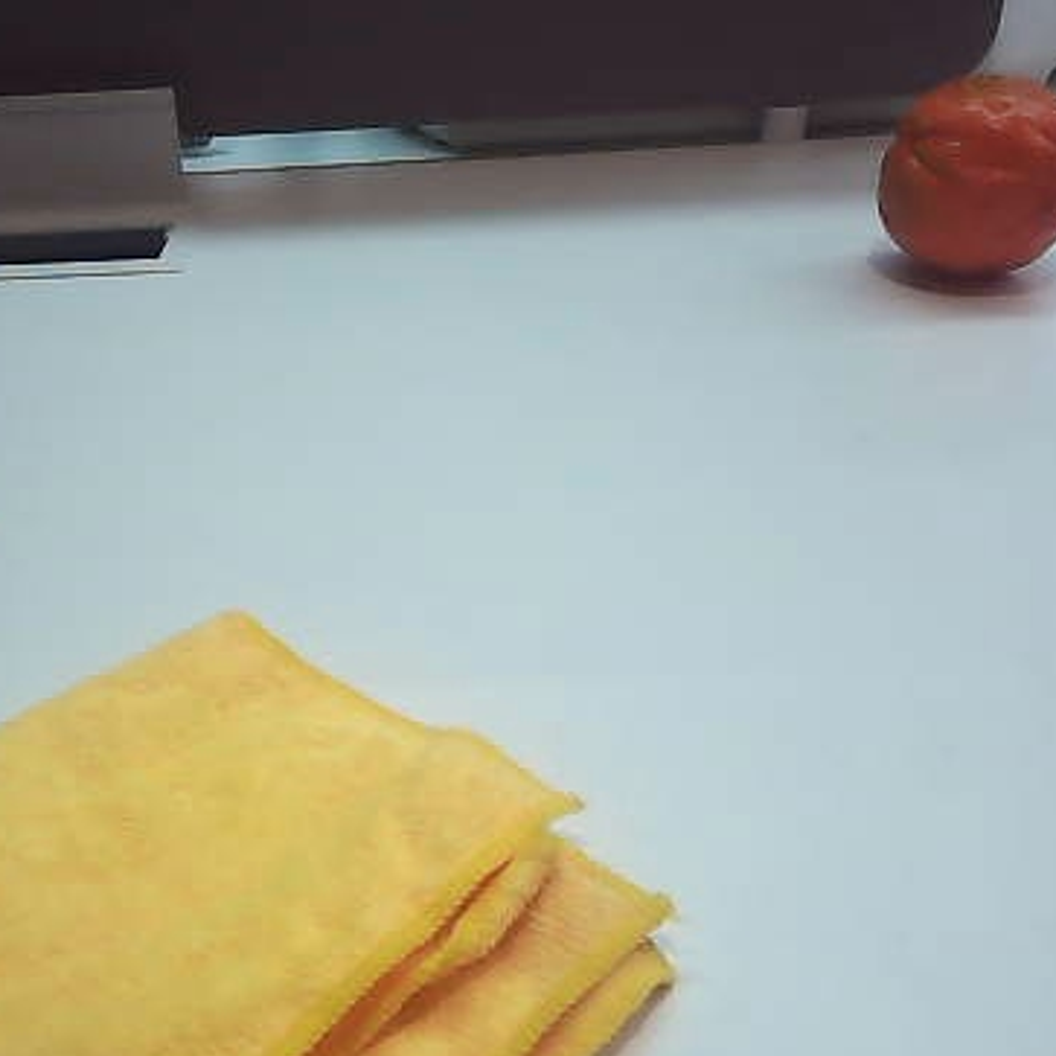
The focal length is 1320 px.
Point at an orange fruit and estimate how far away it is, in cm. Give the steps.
Pixel: (981, 181)
Edges: (984, 77), (984, 274)
Span in the image = 274 − 77 = 197 px
Physical span ≈ 7.3 cm
Distance from the camera = focal length × physical span ÷ span in the image = 1320 × 7.3 ÷ 197 = 48.9 cm
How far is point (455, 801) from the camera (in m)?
0.280
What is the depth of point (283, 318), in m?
0.558
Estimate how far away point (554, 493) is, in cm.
42.4
